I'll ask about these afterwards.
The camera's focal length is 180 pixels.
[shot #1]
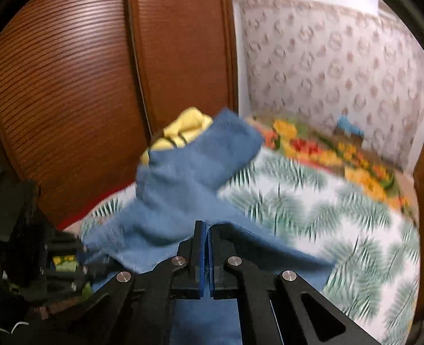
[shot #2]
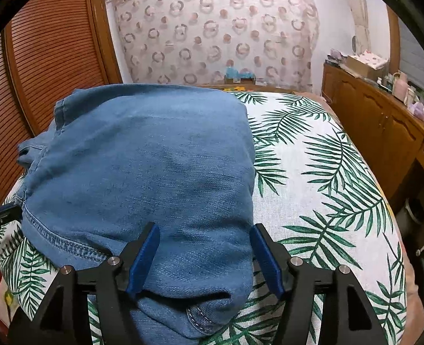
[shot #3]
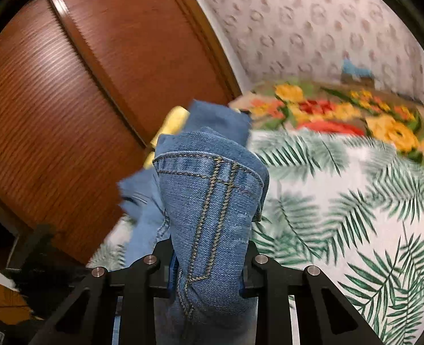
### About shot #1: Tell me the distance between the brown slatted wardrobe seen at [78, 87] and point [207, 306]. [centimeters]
~82.0 cm

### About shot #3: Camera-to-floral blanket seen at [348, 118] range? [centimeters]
The depth is 63.2 cm.

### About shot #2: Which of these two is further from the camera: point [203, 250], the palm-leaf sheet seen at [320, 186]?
The palm-leaf sheet seen at [320, 186] is deeper.

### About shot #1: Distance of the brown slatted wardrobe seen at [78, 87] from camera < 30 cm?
No

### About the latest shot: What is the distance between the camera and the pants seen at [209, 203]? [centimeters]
That's 8.4 cm.

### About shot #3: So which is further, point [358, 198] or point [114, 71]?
I'd go with point [114, 71].

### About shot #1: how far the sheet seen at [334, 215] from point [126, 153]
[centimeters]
It's about 88.1 cm.

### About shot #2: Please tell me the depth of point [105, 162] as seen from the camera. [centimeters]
Point [105, 162] sits about 15.9 cm away.

